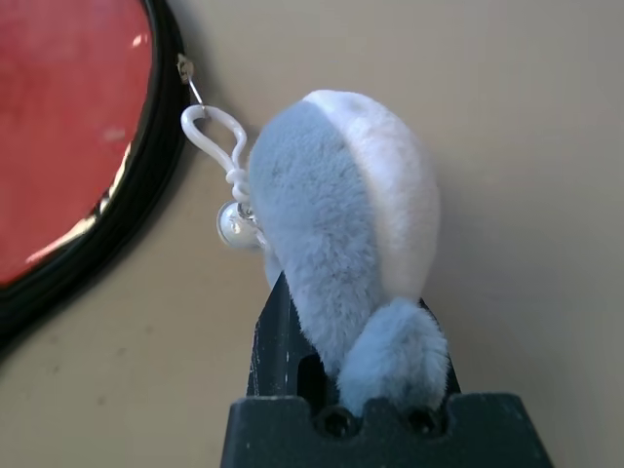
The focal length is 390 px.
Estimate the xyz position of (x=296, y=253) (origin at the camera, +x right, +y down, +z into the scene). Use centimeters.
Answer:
(-0.2, 0.4, 8.6)

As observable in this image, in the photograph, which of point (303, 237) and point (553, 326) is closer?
point (303, 237)

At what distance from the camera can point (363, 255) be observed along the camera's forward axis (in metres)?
0.08

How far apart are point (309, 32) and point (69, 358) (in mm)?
179

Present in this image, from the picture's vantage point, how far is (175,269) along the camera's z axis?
16.5cm

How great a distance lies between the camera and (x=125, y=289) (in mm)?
167

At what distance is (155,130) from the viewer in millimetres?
163

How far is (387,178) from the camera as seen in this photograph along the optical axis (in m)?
0.08

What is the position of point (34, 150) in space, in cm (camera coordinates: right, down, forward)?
(-12.4, -3.8, 17.2)

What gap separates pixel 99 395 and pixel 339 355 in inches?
5.34

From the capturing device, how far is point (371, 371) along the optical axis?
0.226 ft

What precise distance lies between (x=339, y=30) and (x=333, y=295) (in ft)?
0.45

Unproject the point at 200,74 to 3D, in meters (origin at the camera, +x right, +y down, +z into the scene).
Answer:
(-0.049, -0.073, 0.176)

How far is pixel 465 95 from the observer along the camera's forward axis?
0.16m

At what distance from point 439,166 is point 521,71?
0.05 metres

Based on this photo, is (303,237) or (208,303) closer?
(303,237)

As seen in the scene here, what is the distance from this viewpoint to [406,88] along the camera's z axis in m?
0.16

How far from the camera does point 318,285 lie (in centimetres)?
8.1

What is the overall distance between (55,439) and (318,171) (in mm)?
168

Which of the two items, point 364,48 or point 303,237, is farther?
point 364,48

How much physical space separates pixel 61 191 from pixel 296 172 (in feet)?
0.43
